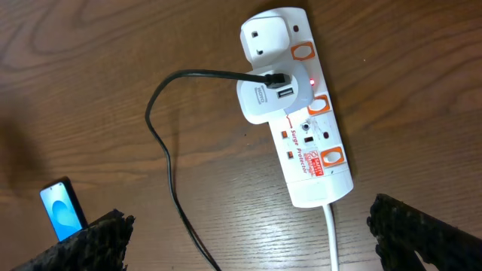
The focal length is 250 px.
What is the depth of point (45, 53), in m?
0.378
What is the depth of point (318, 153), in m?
0.246
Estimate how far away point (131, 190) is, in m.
0.362
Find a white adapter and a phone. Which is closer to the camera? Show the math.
White adapter: pixel (268, 104), depth: about 22.1 cm
Phone: pixel (57, 195), depth: about 40.5 cm
Compare the depths: 22.1 < 40.5
Closer to the camera: white adapter
